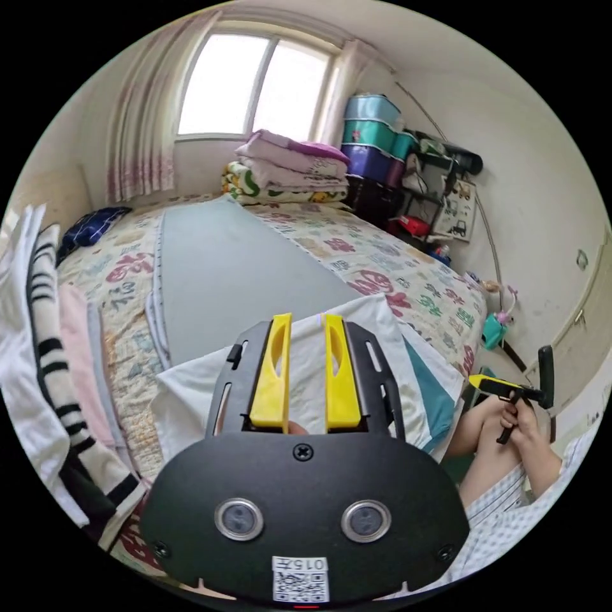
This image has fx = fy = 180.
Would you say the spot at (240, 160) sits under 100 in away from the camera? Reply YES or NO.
YES
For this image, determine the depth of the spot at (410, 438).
10.2 in
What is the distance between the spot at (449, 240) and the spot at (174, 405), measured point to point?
109.5 in
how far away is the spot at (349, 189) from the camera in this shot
68.0 in
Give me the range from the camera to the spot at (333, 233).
39.6 in
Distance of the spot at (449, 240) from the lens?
69.3 in
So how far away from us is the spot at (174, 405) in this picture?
9.2 in
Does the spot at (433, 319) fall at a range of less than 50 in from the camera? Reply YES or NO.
YES
